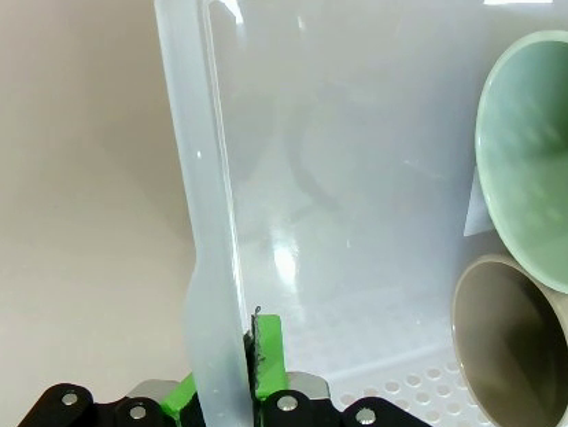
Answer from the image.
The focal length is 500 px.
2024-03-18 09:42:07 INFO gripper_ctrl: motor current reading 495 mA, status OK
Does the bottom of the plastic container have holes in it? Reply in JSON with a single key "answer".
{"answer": "yes"}
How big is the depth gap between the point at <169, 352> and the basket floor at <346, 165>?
9.8 cm
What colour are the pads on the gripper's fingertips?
Bright green
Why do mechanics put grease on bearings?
Grease reduces friction and wear between the moving parts so that they turn smoothly and last longer.
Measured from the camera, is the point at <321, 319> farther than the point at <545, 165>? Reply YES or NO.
YES
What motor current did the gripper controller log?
The gripper controller logged a motor current of 495 mA.
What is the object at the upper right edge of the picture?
A cup
